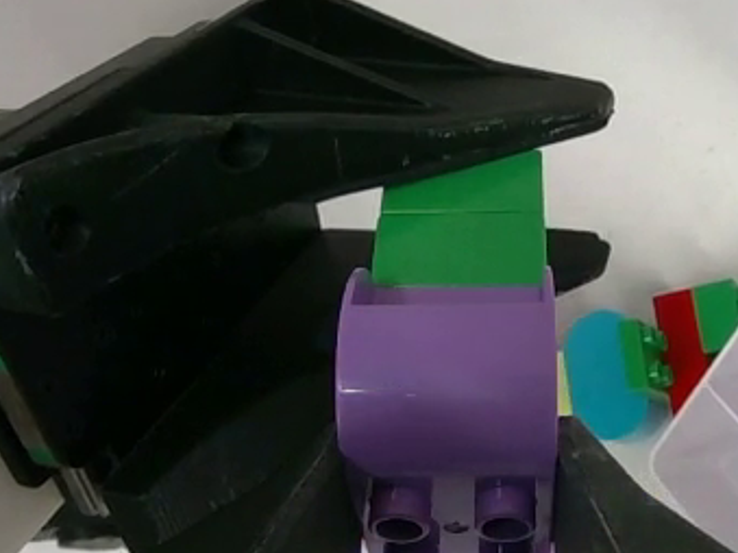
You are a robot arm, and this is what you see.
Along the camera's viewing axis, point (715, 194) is 41.5 cm out.
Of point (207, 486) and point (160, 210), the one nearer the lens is point (160, 210).
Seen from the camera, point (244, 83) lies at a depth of 19.1 cm.
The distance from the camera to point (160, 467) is 17.1 cm.
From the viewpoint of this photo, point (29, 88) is 72.4 cm away.
